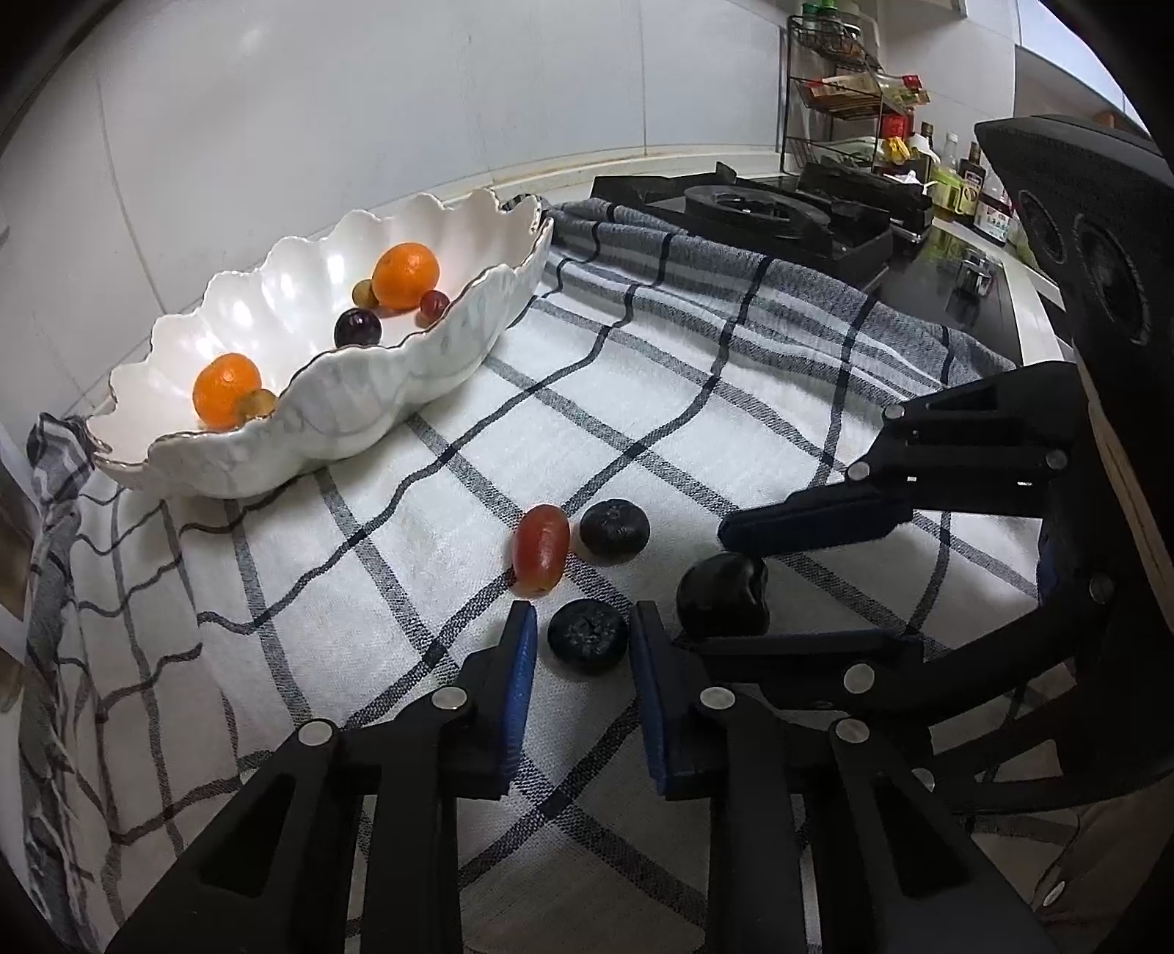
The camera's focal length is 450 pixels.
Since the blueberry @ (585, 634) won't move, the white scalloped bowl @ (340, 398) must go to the right in the image to meet it.
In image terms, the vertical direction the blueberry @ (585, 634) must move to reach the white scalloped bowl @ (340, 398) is up.
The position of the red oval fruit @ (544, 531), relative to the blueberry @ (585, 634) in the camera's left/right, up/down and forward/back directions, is 0.013 meters left, 0.027 meters up and 0.022 meters forward.
